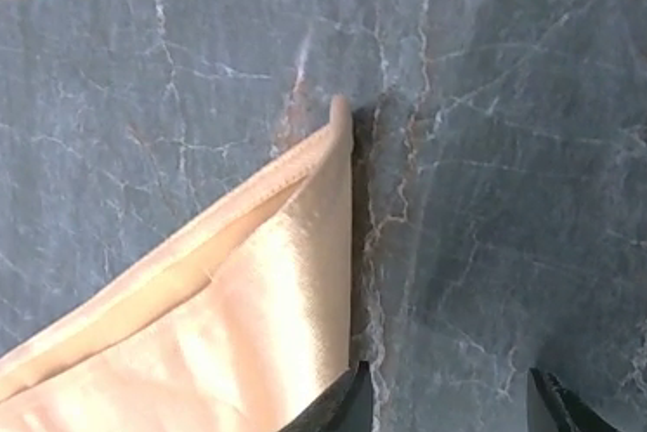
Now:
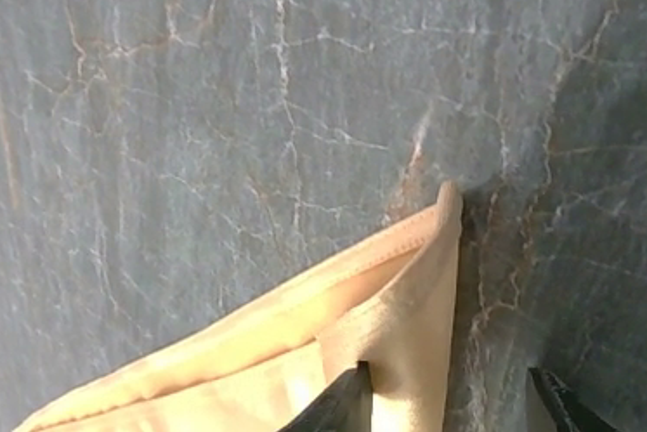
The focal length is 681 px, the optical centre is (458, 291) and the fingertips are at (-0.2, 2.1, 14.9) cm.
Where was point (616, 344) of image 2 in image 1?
[500, 240]
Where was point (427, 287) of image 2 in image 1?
[325, 208]
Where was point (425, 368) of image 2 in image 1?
[328, 294]
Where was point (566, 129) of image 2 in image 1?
[439, 35]
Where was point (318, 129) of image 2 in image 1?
[199, 66]
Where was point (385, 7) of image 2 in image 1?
out of view
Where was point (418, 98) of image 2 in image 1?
[298, 21]
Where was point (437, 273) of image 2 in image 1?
[334, 193]
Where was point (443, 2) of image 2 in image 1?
out of view
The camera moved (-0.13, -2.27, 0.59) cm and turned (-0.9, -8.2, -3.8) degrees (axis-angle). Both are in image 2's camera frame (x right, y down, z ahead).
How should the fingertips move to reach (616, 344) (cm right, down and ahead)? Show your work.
Match in image 1: (500, 240)
Lens distortion: small
Corrected for the turn = (500, 240) rotated by (0.9, 8.2, 3.8) degrees = (603, 234)
Parallax in y = 234 - 344 = -110 px
Pixels from centre = 234 - 291 = -57 px
Depth = (focal length * move down - pixels from centre * move ahead) / parallax = (681 * (-2.27) - (-57) * 0.59) / (-110) = (-1545.87 - (-33.63)) / (-110) = -1512.24 / (-110) = 13.7 cm
Right of the camera = (x - centre x) * depth / focal length = (616 - 458) * 13.7 / 681 = 3.2 cm
Down from the camera = (y - centre y) * depth / focal length = (344 - 291) * 13.7 / 681 = 1.1 cm
Offset = (right, down, depth) - fingertips = (3.2, 1.1, 13.7) - (-0.2, 2.1, 14.9) = (3.4, -1.0, -1.2) cm
Would the fingertips close on that exact spot? maybe
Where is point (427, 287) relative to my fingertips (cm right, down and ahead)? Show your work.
Match in image 1: (325, 208)
Lens distortion: small
Corrected for the turn = (325, 208) rotated by (0.9, 8.2, 3.8) degrees = (430, 193)
Parallax in y = 193 - 287 = -94 px
Pixels from centre = 193 - 291 = -98 px
Depth = (focal length * move down - pixels from centre * move ahead) / parallax = (681 * (-2.27) - (-98) * 0.59) / (-94) = (-1545.87 - (-57.82)) / (-94) = -1488.05 / (-94) = 15.8 cm
Right of the camera = (x - centre x) * depth / focal length = (427 - 458) * 15.8 / 681 = -0.7 cm
Down from the camera = (y - centre y) * depth / focal length = (287 - 291) * 15.8 / 681 = -0.1 cm
Offset = (right, down, depth) - fingertips = (-0.7, -0.1, 15.8) - (-0.2, 2.1, 14.9) = (-0.5, -2.2, 0.9) cm
Would the fingertips close on that exact spot? no
